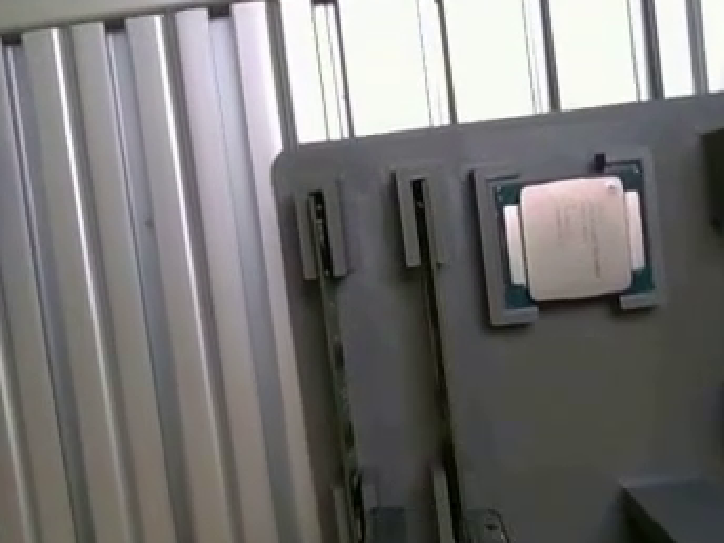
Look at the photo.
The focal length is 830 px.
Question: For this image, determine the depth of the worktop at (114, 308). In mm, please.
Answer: 323 millimeters.

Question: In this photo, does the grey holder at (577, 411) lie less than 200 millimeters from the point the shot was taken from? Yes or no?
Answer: No.

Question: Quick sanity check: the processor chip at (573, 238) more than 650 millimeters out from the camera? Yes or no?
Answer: No.

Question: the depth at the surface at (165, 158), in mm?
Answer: 321 millimeters.

